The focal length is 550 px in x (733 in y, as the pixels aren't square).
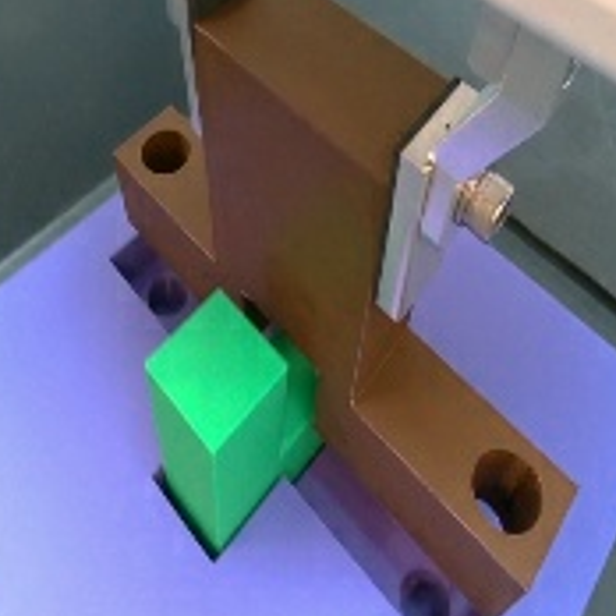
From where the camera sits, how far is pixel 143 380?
216 millimetres

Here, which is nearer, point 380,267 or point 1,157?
point 380,267

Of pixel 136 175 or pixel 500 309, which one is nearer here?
pixel 136 175

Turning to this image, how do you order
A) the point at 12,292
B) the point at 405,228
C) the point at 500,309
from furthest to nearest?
the point at 500,309 → the point at 12,292 → the point at 405,228

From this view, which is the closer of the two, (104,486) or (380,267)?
(380,267)

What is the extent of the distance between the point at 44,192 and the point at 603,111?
321 millimetres

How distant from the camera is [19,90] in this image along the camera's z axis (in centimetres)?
28.4

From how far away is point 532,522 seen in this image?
160mm

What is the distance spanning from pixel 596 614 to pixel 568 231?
6.29 inches

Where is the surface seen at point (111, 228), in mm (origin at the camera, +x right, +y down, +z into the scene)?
(-91, -28, 250)

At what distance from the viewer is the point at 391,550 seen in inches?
8.48

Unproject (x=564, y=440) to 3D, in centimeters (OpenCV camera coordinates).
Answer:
(10.0, 3.9, 22.2)

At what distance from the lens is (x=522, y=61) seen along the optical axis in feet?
0.310

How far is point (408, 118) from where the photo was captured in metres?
0.120

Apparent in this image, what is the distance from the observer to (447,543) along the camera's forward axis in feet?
0.550

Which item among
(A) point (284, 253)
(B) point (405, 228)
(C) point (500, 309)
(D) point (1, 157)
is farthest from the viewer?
(D) point (1, 157)

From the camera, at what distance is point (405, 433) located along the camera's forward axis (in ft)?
0.546

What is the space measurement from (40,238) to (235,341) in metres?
0.205

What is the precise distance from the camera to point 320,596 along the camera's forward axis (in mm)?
185

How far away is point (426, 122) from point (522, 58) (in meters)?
0.024

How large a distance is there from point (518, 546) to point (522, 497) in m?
0.022

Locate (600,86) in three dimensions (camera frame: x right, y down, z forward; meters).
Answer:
(0.165, -0.094, 0.318)

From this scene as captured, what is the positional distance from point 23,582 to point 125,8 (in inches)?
9.56
